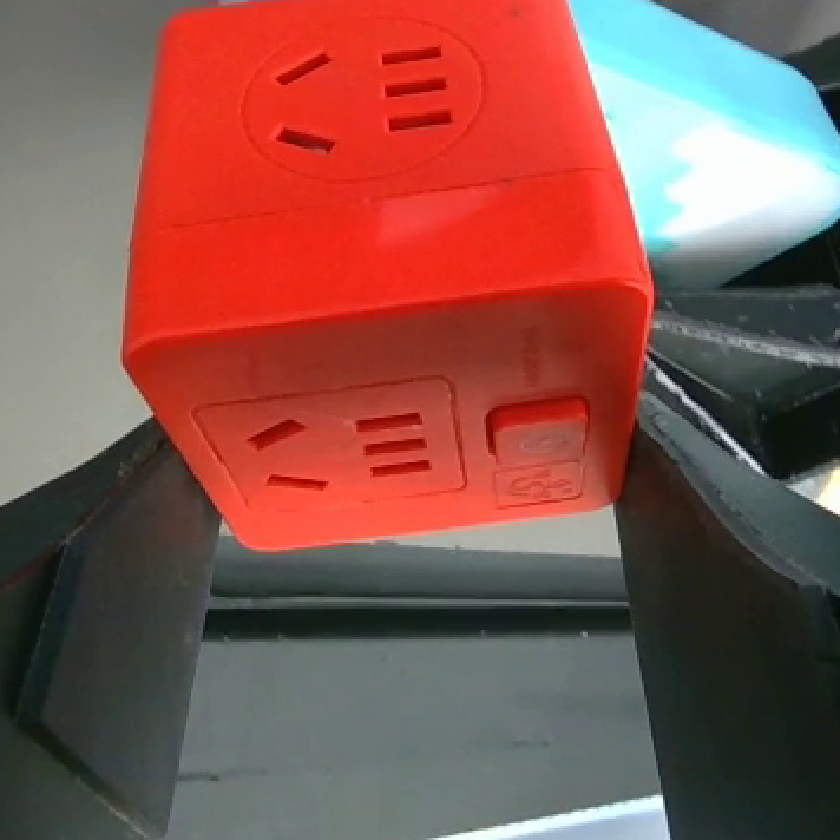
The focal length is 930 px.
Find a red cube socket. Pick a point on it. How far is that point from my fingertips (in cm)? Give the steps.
Where the fingertips would meet: at (416, 410), depth: about 14.9 cm
Red cube socket: at (390, 289), depth: about 9.7 cm
Forward = object depth - fingertip depth = 9.7 - 14.9 = -5.2 cm
Right of the fingertips: about -0.3 cm
Down from the fingertips: about -1.9 cm
Total distance = sqrt(forward^2 + right^2 + down^2) = sqrt((-5.2)^2 + (-0.3)^2 + (-1.9)^2) = 5.5 cm
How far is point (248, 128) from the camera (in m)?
0.110
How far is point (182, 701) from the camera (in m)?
0.120
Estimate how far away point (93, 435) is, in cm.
24.0
